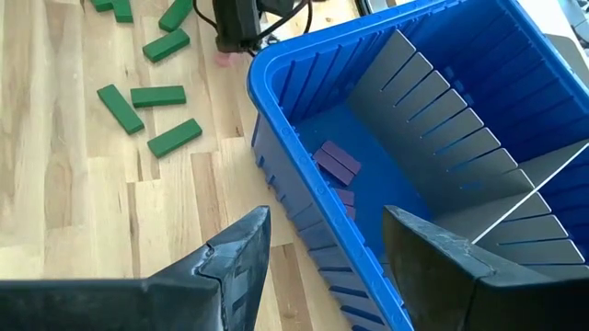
Query: From the camera, which is not to the left of the other, the purple block at x=329, y=165 or the green block at x=109, y=95?
Result: the purple block
Query: If a wiper moved leftward across the whole photo, which would it pass later, the green block at x=109, y=95 or the purple block at x=329, y=165?
Result: the green block
